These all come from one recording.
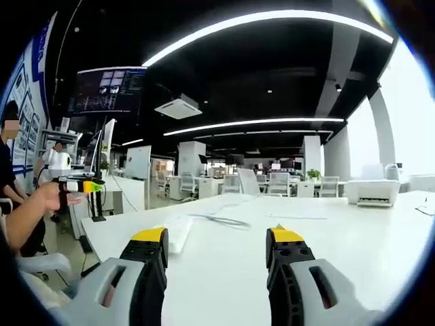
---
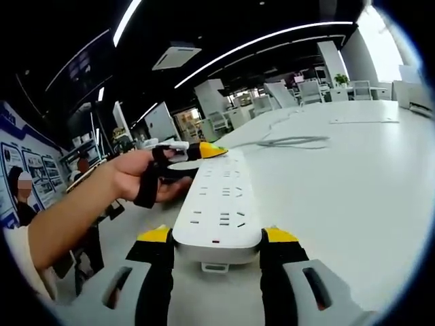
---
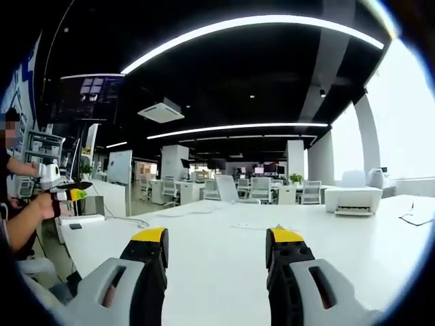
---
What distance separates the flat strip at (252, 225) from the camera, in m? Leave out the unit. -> 0.59
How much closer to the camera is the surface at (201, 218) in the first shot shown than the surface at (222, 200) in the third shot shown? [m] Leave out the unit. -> 0.95
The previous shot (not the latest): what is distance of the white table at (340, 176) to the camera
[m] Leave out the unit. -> 0.14
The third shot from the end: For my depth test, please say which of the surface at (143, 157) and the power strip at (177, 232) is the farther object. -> surface at (143, 157)
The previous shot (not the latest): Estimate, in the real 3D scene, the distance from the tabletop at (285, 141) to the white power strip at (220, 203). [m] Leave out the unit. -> 0.28
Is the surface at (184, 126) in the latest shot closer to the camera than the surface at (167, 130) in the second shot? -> no
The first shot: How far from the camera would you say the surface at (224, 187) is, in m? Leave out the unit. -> 3.87
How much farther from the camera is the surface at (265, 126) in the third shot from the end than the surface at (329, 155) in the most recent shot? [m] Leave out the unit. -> 1.21
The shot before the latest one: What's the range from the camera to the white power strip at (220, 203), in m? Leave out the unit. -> 0.13
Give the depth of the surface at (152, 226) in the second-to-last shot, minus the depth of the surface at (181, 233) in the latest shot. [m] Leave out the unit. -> -0.28
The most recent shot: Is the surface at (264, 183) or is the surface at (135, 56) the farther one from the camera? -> surface at (264, 183)
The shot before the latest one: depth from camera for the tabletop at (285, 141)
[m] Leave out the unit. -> 0.33
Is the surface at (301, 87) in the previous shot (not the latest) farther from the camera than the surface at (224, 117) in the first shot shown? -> no
